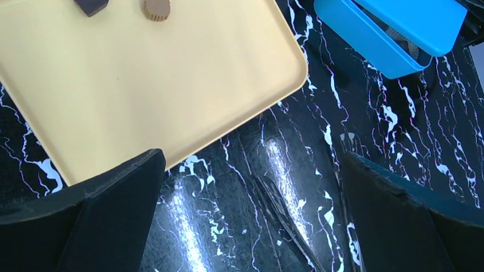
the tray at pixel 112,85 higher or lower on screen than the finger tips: higher
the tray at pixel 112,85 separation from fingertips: 23.2 cm
